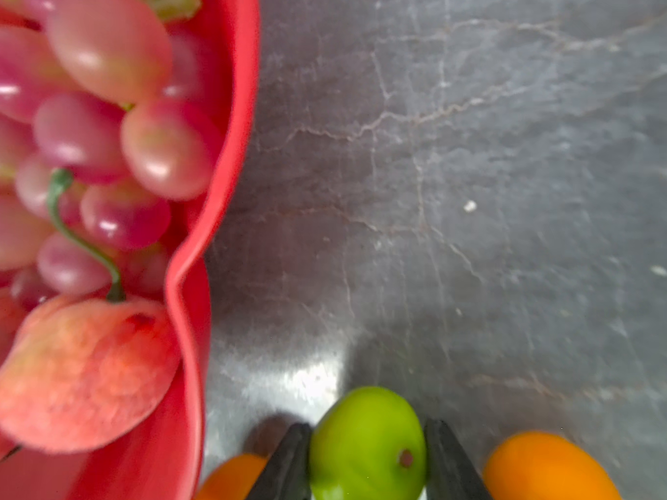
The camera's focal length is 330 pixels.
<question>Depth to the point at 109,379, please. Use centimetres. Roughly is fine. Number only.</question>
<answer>8</answer>
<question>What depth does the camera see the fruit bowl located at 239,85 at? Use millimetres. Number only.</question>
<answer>51</answer>
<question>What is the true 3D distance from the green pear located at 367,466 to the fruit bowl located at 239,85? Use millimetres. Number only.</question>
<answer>77</answer>
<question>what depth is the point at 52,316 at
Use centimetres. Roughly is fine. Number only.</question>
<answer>9</answer>
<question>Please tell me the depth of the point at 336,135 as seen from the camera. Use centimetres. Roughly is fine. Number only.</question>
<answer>10</answer>
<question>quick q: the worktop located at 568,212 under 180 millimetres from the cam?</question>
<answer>Yes</answer>
